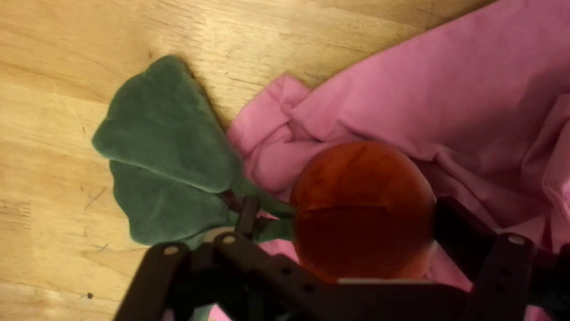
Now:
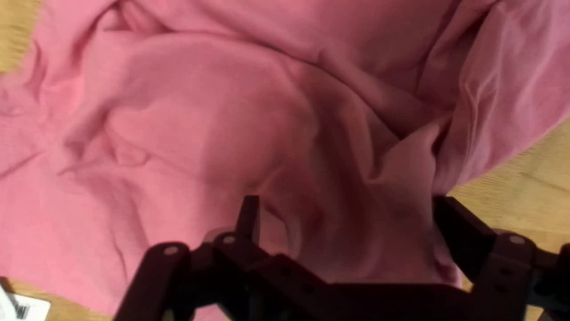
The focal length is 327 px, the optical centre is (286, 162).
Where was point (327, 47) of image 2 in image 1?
[434, 158]
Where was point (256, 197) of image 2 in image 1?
moved
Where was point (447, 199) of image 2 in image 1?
on the gripper
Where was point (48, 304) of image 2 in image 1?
out of view
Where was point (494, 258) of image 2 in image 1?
on the gripper
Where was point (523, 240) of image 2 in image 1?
on the gripper
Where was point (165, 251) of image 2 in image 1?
on the gripper
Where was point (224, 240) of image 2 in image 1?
on the gripper
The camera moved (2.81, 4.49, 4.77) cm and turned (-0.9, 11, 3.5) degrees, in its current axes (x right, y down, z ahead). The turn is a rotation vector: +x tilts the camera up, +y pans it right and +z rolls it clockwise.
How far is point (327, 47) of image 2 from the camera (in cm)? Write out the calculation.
Same point in image 1: (434, 158)
Lens distortion: small
Corrected for the turn = (434, 158) rotated by (0.9, -11, -3.5) degrees = (363, 147)
Parallax in y = 147 - 47 = 100 px
Pixels from centre = 147 - 162 = -15 px
Depth = (focal length × move down - pixels from centre × move ahead) / parallax = (327 × 4.49 - (-15) × 4.77) / 100 = (1468.23 - (-71.55)) / 100 = 1539.78 / 100 = 15.4 cm
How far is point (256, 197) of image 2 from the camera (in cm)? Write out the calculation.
Same point in image 1: it moved, so can't triangulate
Depth by eye ≈ 15.1 cm
